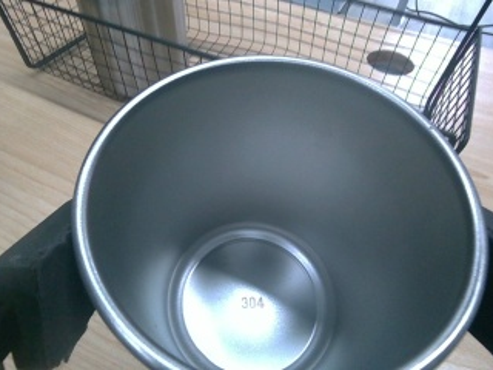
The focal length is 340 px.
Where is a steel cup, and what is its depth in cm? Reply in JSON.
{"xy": [279, 215], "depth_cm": 11.4}
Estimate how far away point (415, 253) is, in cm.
7.9
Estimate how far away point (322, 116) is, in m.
0.091
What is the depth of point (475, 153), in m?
0.278
